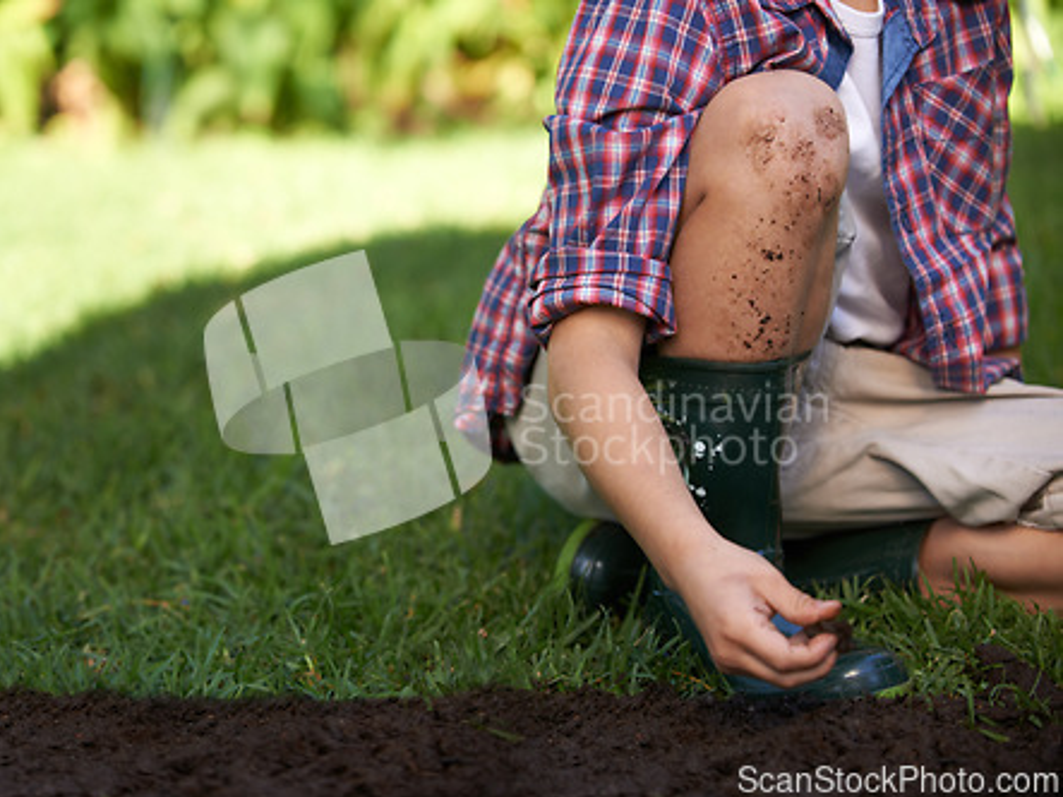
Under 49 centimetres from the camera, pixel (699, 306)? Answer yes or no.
no
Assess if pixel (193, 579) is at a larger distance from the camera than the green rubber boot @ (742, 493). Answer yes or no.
yes
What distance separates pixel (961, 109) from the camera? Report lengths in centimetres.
129.4 centimetres
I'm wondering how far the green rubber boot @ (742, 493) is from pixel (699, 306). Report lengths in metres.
0.125 metres
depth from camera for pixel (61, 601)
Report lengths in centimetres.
136.7 centimetres
